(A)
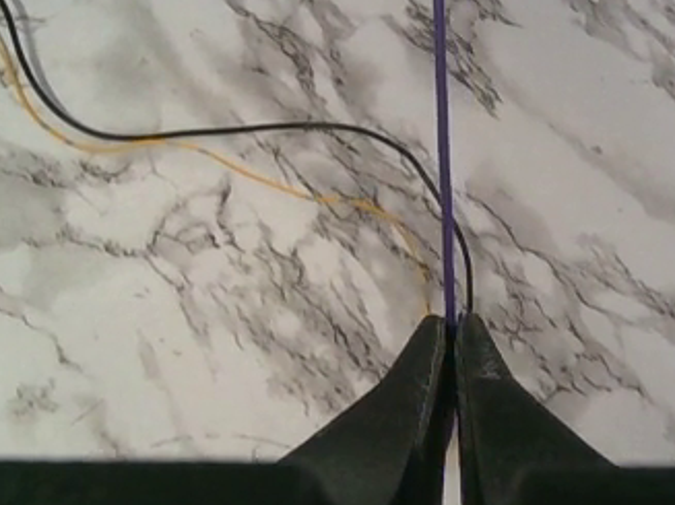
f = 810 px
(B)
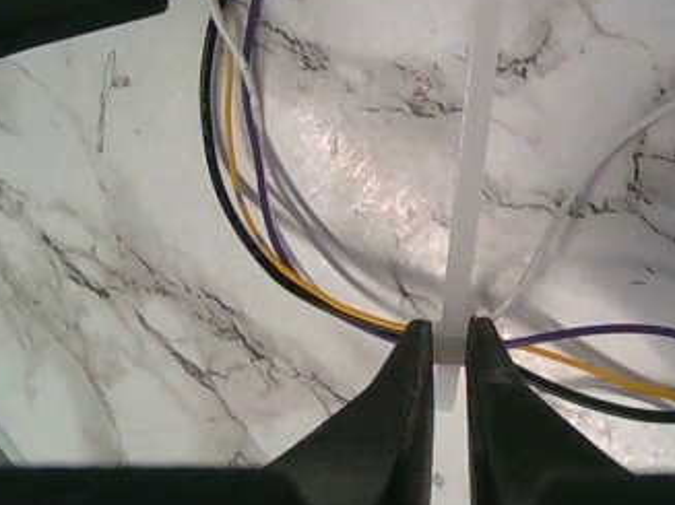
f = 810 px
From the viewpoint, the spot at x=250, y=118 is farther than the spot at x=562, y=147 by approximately 1.6 inches.
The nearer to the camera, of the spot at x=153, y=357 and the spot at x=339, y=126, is the spot at x=339, y=126.
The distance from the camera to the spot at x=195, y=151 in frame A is 14.2 inches.
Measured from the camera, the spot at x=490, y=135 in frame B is 6.9 inches away.
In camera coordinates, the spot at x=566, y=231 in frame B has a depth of 6.7 inches.
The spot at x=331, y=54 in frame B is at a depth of 7.6 inches.
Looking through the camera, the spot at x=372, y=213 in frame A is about 14.3 inches away.
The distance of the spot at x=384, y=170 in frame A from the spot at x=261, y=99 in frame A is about 2.5 inches.
